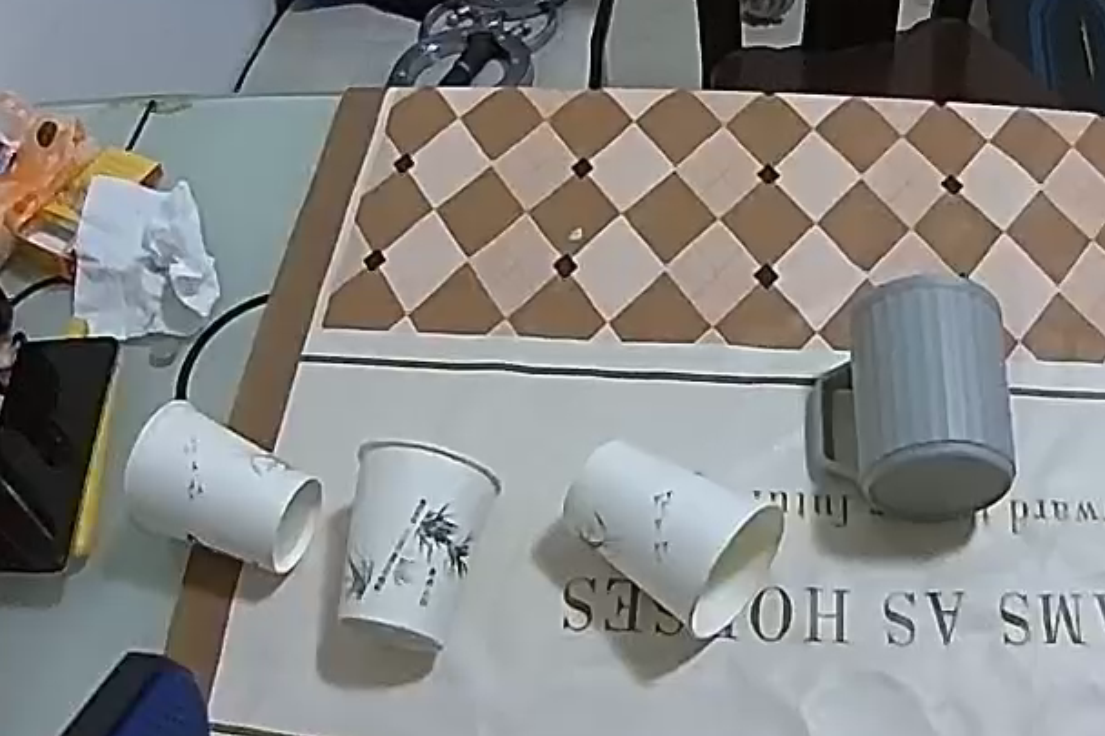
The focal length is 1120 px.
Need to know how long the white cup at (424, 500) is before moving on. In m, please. 0.09 metres
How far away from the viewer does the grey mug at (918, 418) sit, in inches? 20 inches
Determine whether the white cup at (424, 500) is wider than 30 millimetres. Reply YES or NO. YES
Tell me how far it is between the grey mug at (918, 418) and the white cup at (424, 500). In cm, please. 24 centimetres
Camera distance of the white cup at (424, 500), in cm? 51 centimetres
